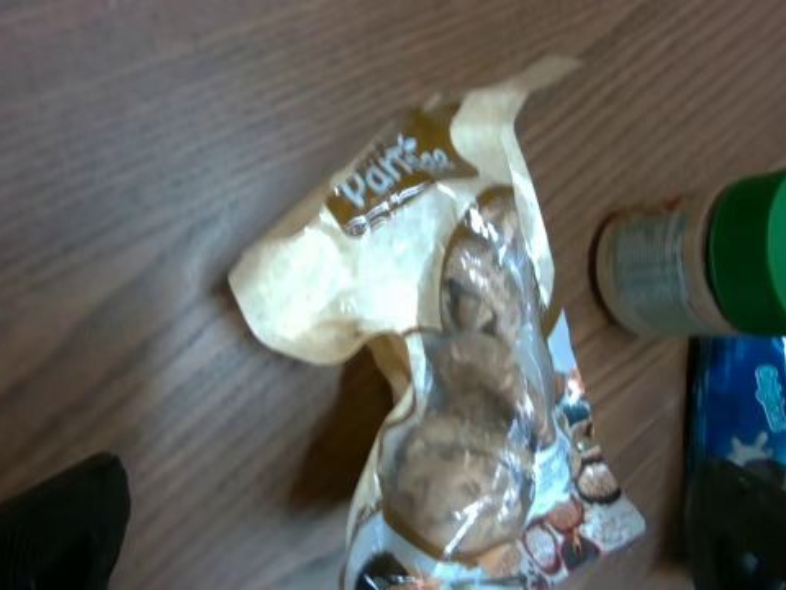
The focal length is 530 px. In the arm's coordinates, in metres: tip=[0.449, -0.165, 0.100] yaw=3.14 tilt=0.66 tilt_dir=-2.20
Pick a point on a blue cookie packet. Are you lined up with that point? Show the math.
Blue cookie packet: pixel (745, 431)
Going straight down, the gripper lands at: (271, 404)
Gap right in the image ≈ 0.230 m
Gap up in the image ≈ -0.022 m
Image right, in the arm's axes = (cos(yaw), sin(yaw)) = (cos(3.14), sin(3.14)) = (-1.000, 0.002)
Image up, in the arm's axes = (-sin(yaw), cos(yaw)) = (-0.002, -1.000)
Move = gap right × image right + gap up × image up = 0.230 × (-1.000, 0.002) + (-0.022) × (-0.002, -1.000) = (-0.230, 0.022) m
New position = tip + move = (0.449, -0.165) + (-0.230, 0.022) = (0.219, -0.143) m
Distance to move = √((-0.230)² + 0.022²) = 0.231 m
Lined up (within 0.02 m)? 0.231 ≥ 0.02, so no
